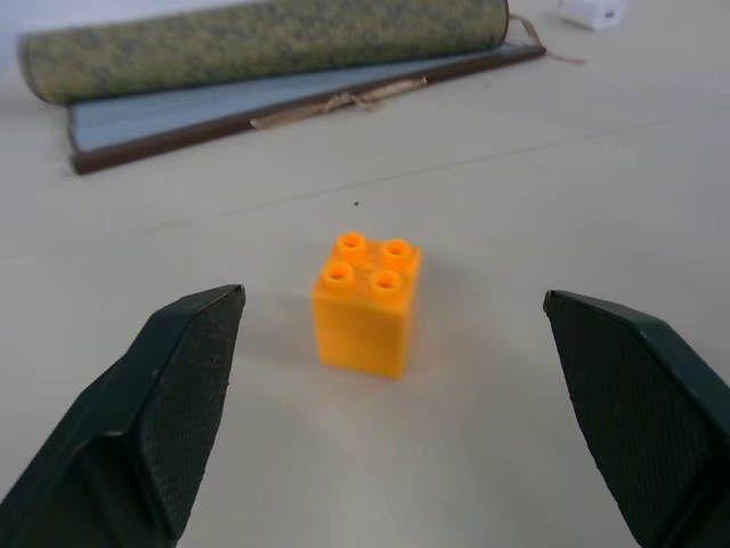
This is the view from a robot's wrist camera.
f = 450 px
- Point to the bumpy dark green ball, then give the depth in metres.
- This photo doesn't show any bumpy dark green ball.
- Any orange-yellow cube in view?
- Yep
